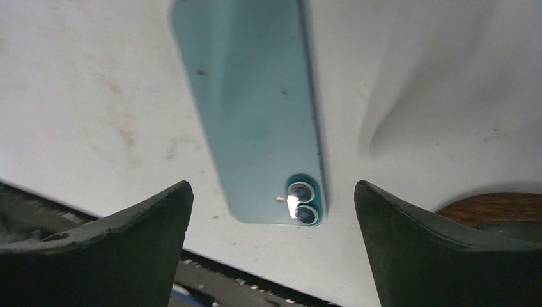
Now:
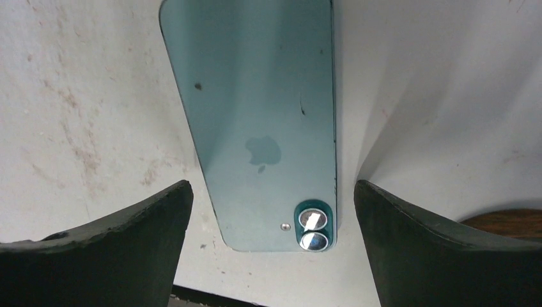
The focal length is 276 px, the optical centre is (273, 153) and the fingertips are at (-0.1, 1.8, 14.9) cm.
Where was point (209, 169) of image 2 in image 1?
[214, 146]
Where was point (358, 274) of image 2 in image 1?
[352, 255]
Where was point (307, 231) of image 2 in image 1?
[298, 204]
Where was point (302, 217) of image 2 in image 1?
[292, 190]
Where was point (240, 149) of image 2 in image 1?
[236, 128]
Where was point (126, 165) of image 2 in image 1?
[154, 142]
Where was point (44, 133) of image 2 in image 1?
[98, 116]
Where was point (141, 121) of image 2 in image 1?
[164, 104]
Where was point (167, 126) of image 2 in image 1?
[184, 108]
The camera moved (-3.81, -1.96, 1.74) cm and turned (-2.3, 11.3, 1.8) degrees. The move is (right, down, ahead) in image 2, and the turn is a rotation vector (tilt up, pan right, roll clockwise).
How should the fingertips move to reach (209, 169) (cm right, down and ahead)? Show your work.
Same point in image 1: (214, 146)
Lens distortion: small
With the camera's turn undone = (214, 146) rotated by (2.3, -11.3, -1.8) degrees = (153, 137)
Disparity in x = 153 - 209 = -56 px
Pixels from centre = 153 - 273 = -120 px
Depth = (focal length × move right - pixels from centre × move ahead) / disparity = (276 × (-3.81) - (-120) × 1.74) / (-56) = (-1051.56 - (-208.8)) / (-56) = -842.76 / (-56) = 15.0 cm
Right of the camera = (x - centre x) × depth / focal length = (209 - 273) × 15.0 / 276 = -3.5 cm
Down from the camera = (y - centre y) × depth / focal length = (169 - 153) × 15.0 / 276 = 0.9 cm
Offset = (right, down, depth) - fingertips = (-3.5, 0.9, 15.0) - (-0.1, 1.8, 14.9) = (-3.4, -0.9, 0.1) cm
Is that point where the fingertips would close? maybe
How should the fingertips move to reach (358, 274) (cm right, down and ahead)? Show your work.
Same point in image 1: (352, 255)
Lens distortion: small
With the camera's turn undone = (352, 255) rotated by (2.3, -11.3, -1.8) degrees = (298, 238)
Disparity in x = 298 - 358 = -60 px
Pixels from centre = 298 - 273 = 25 px
Depth = (focal length × move right - pixels from centre × move ahead) / disparity = (276 × (-3.81) - 25 × 1.74) / (-60) = (-1051.56 - 43.5) / (-60) = -1095.06 / (-60) = 18.3 cm
Right of the camera = (x - centre x) × depth / focal length = (358 - 273) × 18.3 / 276 = 5.6 cm
Down from the camera = (y - centre y) × depth / focal length = (274 - 153) × 18.3 / 276 = 8.0 cm
Offset = (right, down, depth) - fingertips = (5.6, 8.0, 18.3) - (-0.1, 1.8, 14.9) = (5.7, 6.2, 3.4) cm
Is that point where the fingertips would close? no
